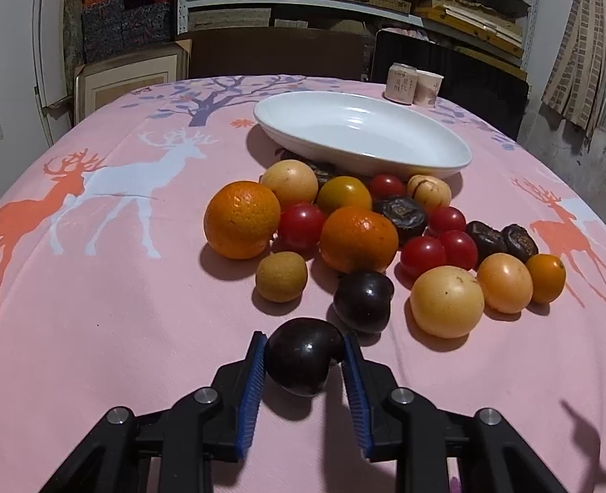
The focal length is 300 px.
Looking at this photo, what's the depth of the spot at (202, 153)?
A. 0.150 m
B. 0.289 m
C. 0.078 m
B
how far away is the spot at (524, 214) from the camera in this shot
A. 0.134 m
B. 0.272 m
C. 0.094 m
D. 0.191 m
B
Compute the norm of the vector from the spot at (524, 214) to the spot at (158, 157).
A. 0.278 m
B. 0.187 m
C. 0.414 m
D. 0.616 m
C
